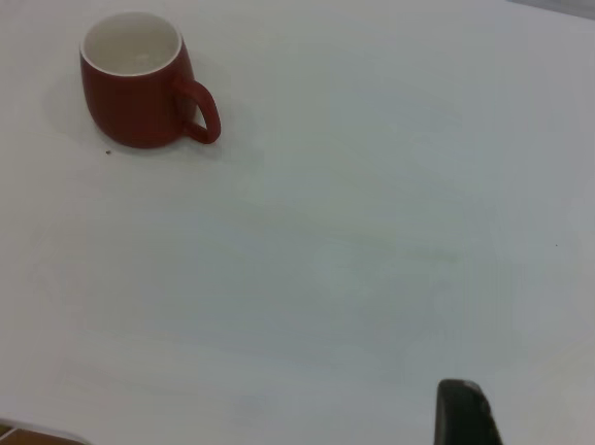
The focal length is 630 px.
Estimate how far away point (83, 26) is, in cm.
65.6
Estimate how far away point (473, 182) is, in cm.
59.7
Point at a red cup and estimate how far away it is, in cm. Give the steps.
Location: (142, 95)
Opposite edges: (91, 113), (190, 64)
Apparent size = sqrt((190 - 91)^2 + (113 - 64)^2) = 110 px
Real size: about 9.8 cm
Depth = focal length * real size / apparent size = 630 * 9.8 / 110 = 56.1 cm
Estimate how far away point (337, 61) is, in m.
0.664
